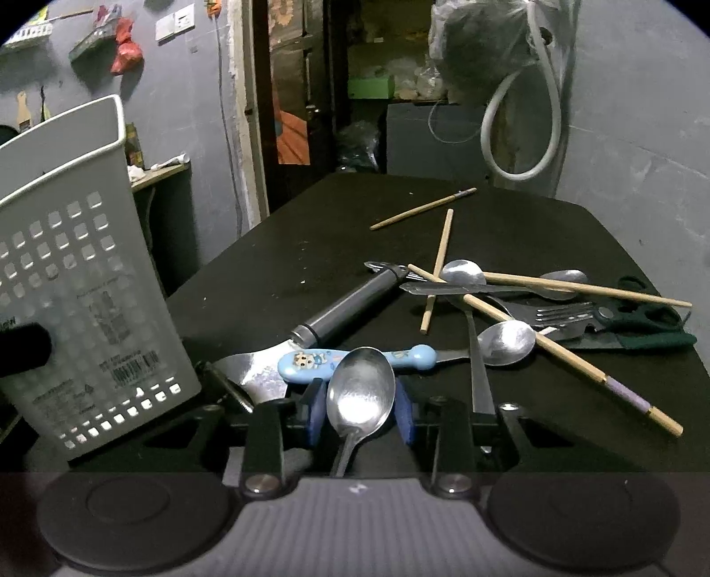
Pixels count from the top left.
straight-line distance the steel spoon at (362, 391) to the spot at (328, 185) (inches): 17.8
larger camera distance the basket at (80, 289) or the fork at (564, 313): fork
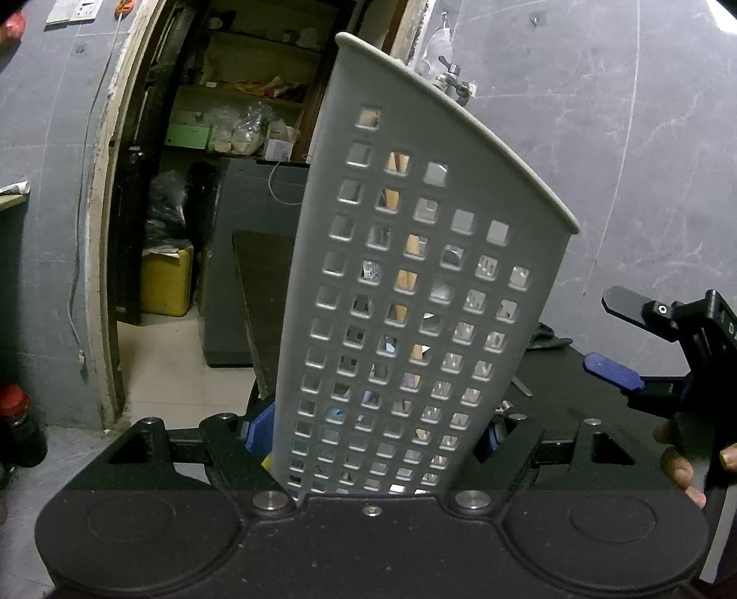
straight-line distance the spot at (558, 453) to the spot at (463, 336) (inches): 1.8
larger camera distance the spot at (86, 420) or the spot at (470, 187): spot at (86, 420)
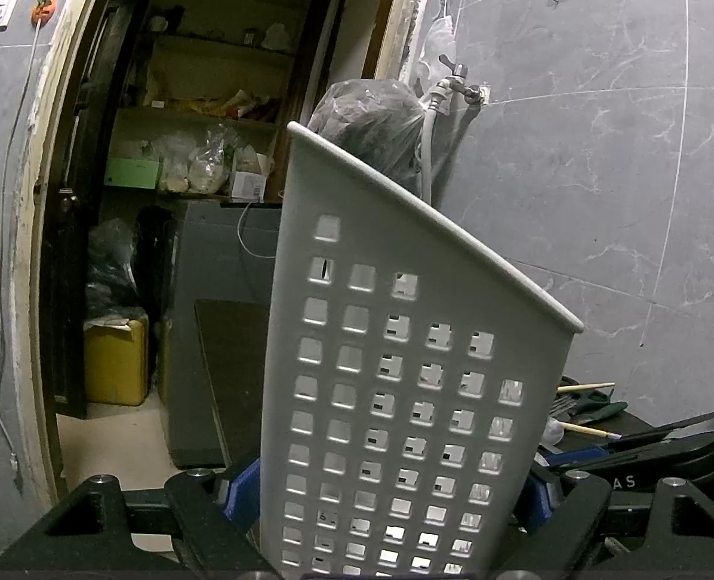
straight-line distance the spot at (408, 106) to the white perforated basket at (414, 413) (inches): 31.3
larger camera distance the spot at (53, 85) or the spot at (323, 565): spot at (53, 85)
